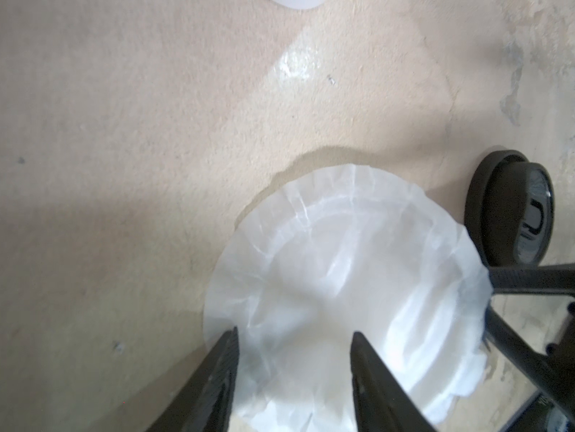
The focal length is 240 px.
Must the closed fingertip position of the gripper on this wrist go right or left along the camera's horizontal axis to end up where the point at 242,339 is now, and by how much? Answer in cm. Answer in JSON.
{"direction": "left", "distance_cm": 2.0}

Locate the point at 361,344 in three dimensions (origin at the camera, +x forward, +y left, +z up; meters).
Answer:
(0.085, -0.026, -0.042)

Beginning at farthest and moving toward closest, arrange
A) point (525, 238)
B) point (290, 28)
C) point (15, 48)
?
point (525, 238) → point (290, 28) → point (15, 48)

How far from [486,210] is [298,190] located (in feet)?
0.469

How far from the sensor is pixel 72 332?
7.7 cm

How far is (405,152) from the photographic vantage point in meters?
0.131

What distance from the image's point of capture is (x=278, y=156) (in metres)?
0.100

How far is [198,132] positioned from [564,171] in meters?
0.327

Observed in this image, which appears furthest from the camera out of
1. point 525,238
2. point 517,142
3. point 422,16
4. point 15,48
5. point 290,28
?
point 517,142

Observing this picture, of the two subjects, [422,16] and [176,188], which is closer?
[176,188]

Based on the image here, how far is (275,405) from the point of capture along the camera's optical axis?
9.9cm

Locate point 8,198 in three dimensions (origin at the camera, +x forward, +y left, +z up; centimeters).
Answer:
(6.9, 7.7, 0.5)

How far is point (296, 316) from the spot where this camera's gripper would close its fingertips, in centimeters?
1.0

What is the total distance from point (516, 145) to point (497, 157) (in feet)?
0.139

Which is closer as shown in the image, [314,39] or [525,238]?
[314,39]

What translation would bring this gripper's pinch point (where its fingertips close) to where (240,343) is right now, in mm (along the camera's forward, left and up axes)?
(-1, 21, 2)

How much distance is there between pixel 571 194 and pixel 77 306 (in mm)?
385

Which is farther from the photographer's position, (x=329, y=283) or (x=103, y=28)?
(x=329, y=283)

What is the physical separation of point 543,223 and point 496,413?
14.7 cm

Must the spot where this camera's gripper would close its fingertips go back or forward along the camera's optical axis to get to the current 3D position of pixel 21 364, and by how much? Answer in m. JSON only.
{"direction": "back", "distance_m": 0.024}

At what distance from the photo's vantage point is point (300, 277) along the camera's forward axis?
101 mm

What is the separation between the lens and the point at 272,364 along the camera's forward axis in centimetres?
9.9

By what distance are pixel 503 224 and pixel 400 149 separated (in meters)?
0.092

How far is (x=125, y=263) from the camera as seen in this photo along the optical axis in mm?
81

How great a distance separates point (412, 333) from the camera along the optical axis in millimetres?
111

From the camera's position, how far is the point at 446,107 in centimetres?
14.3

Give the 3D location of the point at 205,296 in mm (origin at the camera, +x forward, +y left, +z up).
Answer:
(92, 31, -28)
